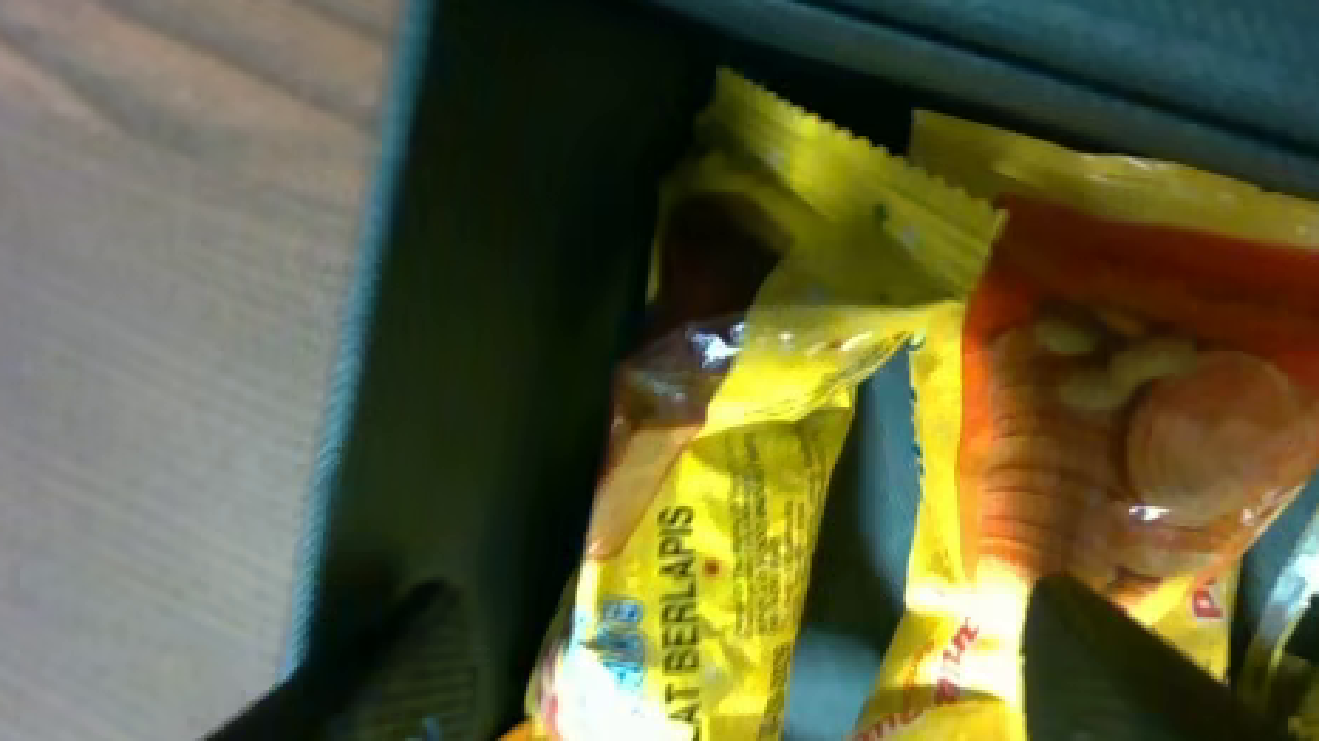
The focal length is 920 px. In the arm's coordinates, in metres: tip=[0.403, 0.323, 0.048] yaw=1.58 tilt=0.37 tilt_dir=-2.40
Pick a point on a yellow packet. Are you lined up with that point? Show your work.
Yellow packet: pixel (686, 572)
Going straight down, the gripper lands at: (779, 561)
Error right in the image ≈ -0.011 m
Error up in the image ≈ -0.001 m
Image right, in the arm's axes = (cos(yaw), sin(yaw)) = (cos(1.58), sin(1.58)) = (-0.009, 1.000)
Image up, in the arm's axes = (-sin(yaw), cos(yaw)) = (-1.000, -0.009)
Move = error right × image right + error up × image up = -0.011 × (-0.009, 1.000) + (-0.001) × (-1.000, -0.009) = (0.001, -0.011) m
New position = tip + move = (0.403, 0.323) + (0.001, -0.011) = (0.404, 0.312) m
Length of the move = √(0.001² + (-0.011)²) = 0.011 m
Lined up (within 0.02 m)? 0.011 < 0.02, so yes
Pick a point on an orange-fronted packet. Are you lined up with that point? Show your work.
Orange-fronted packet: pixel (1170, 431)
Going straight down, the gripper lands at: (779, 561)
Error right in the image ≈ 0.044 m
Error up in the image ≈ 0.021 m
Image right, in the arm's axes = (cos(yaw), sin(yaw)) = (cos(1.58), sin(1.58)) = (-0.009, 1.000)
Image up, in the arm's axes = (-sin(yaw), cos(yaw)) = (-1.000, -0.009)
Move = error right × image right + error up × image up = 0.044 × (-0.009, 1.000) + 0.021 × (-1.000, -0.009) = (-0.021, 0.044) m
New position = tip + move = (0.403, 0.323) + (-0.021, 0.044) = (0.382, 0.367) m
Length of the move = √((-0.021)² + 0.044²) = 0.049 m
Lined up (within 0.02 m)? 0.049 ≥ 0.02, so no
